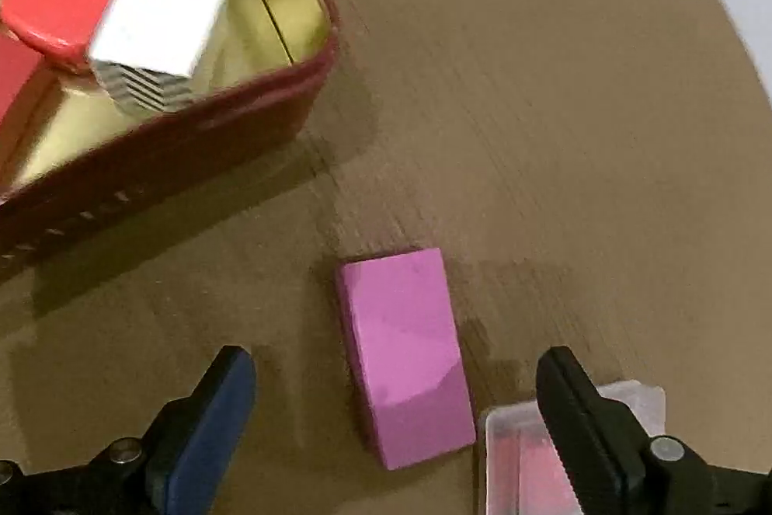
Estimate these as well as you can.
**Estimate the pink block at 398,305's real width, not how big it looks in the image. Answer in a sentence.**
The breadth of the pink block at 398,305 is about 3.0 centimetres.

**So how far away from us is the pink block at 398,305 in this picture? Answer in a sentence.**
From the viewpoint of this photo, the pink block at 398,305 is 12.8 centimetres away.

